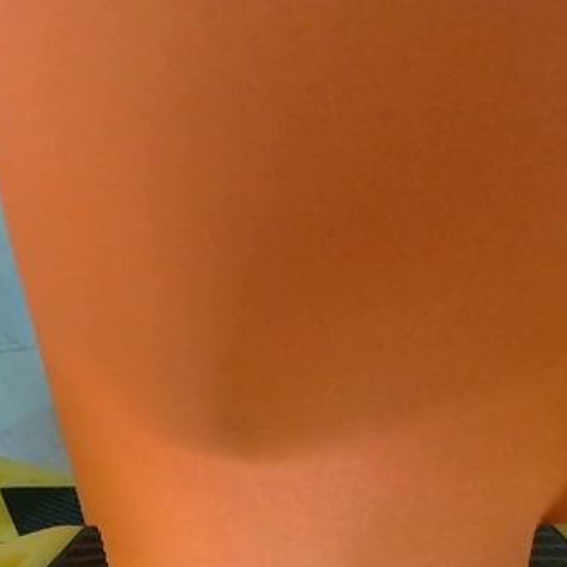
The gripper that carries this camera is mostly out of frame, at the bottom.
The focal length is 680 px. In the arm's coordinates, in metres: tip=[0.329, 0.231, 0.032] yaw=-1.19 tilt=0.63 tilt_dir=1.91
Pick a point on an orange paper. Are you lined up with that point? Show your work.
Orange paper: at (292, 122)
Spot straight below the gripper: (373, 500)
Gap right in the picture ≈ -0.013 m
Gap up in the picture ≈ 0.056 m
Picture right, in the arm's axes = (cos(yaw), sin(yaw)) = (cos(-1.19), sin(-1.19)) = (0.372, -0.928)
Picture up, in the arm's axes = (-sin(yaw), cos(yaw)) = (0.928, 0.372)
Move = gap right × picture right + gap up × picture up = -0.013 × (0.372, -0.928) + 0.056 × (0.928, 0.372) = (0.047, 0.033) m
Target = tip + move = (0.329, 0.231) + (0.047, 0.033) = (0.376, 0.264) m
Distance to move = √(0.047² + 0.033²) = 0.057 m
Lined up (within 0.02 m)? 0.057 ≥ 0.02, so no
